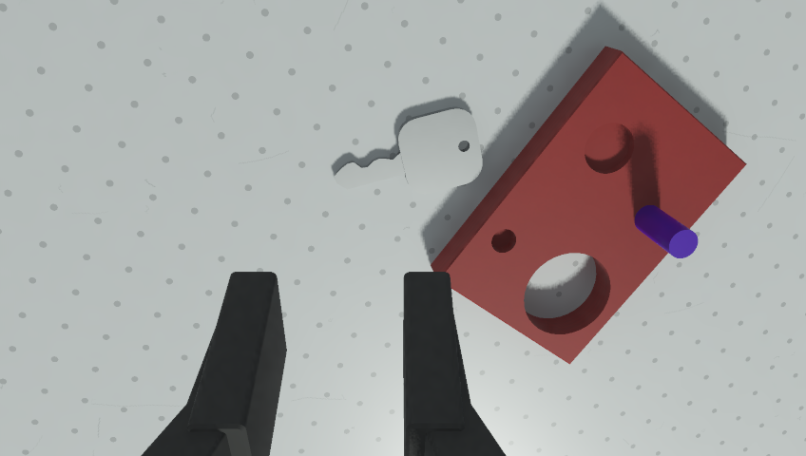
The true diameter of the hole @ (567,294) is 3.3 cm.
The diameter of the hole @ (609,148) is 1.8 cm.
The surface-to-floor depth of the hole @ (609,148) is 0.3 cm.
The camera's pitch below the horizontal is 66 deg.
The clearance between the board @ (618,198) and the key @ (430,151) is 0.8 cm.
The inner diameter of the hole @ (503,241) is 0.9 cm.
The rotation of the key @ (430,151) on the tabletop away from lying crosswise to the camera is 12 deg.
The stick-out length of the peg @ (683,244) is 2.4 cm.
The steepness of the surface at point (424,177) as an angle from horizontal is 0 deg.
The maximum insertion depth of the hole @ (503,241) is 0.5 cm.
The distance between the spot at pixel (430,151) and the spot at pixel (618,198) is 6.8 cm.
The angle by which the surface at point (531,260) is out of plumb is 90 deg.
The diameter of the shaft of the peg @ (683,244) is 1.0 cm.
